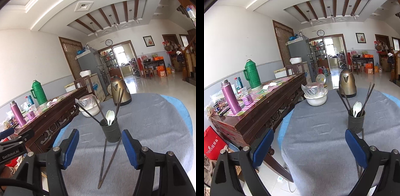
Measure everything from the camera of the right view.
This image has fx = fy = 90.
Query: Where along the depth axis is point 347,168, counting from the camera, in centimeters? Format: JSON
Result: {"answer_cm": 22.5}
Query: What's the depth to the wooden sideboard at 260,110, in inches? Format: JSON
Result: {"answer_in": 18.4}
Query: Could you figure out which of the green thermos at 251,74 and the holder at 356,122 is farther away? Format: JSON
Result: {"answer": "green thermos"}
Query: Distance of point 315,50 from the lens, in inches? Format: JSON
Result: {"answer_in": 169.2}
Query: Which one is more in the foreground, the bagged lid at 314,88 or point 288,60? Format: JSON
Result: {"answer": "bagged lid at 314,88"}
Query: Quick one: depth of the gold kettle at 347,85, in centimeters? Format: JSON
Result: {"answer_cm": 64.4}
